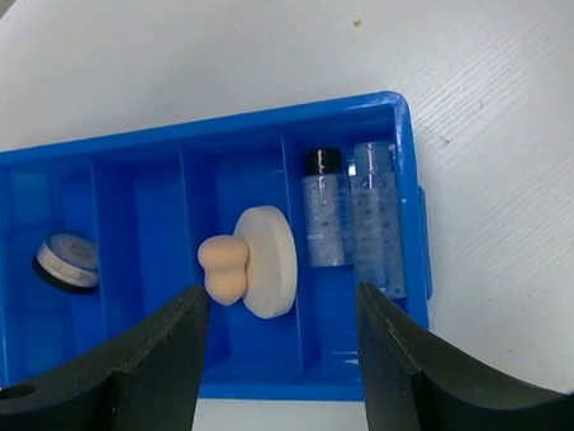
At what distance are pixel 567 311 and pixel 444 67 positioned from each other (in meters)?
0.205

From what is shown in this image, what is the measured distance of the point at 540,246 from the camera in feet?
1.201

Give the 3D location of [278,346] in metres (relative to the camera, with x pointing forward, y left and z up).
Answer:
(0.416, 0.007, -0.110)

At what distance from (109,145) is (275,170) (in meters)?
0.131

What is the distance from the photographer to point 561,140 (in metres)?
0.364

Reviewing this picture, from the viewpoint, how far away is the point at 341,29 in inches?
16.27

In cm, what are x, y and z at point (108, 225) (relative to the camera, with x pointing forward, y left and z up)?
(42.6, 15.1, -0.8)

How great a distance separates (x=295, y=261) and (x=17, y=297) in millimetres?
247

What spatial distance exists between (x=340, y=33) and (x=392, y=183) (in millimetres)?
141

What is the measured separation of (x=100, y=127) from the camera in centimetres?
47.9

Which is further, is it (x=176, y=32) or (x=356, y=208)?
(x=176, y=32)

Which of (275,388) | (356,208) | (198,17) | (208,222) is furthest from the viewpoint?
(198,17)

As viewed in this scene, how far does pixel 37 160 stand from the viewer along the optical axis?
0.393m

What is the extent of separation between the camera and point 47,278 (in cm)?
41.7

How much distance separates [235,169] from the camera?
43.1 cm

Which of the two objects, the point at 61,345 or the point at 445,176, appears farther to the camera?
the point at 61,345

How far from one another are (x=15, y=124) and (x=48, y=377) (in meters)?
0.499

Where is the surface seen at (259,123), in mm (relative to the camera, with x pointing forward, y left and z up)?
(341, 19, 62)

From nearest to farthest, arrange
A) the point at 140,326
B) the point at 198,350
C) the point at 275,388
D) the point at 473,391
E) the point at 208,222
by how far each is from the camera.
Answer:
the point at 473,391
the point at 140,326
the point at 198,350
the point at 275,388
the point at 208,222

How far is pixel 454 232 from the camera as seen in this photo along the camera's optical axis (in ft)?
1.259

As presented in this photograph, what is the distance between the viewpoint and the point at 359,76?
40.8 cm

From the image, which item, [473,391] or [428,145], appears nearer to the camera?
[473,391]

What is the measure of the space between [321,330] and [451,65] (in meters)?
0.234
